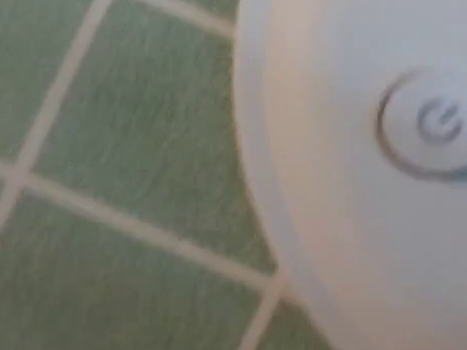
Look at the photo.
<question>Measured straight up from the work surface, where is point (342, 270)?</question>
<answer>2.9 cm</answer>
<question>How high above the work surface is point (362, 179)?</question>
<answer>3.1 cm</answer>
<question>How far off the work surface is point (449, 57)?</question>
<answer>3.2 cm</answer>
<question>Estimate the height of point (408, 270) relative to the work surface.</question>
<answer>3.1 cm</answer>
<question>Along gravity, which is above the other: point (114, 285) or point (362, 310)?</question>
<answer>point (362, 310)</answer>
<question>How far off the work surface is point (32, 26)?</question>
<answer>0.0 cm</answer>
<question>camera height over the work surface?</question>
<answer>15.6 cm</answer>
